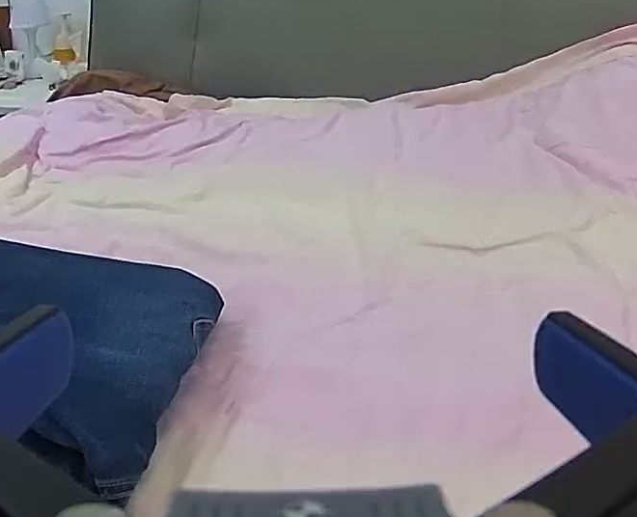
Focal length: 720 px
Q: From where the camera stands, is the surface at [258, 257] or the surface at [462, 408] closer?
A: The surface at [462, 408].
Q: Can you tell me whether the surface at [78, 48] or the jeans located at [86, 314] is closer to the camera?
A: The jeans located at [86, 314].
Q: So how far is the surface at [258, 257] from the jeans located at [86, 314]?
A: 227 millimeters.
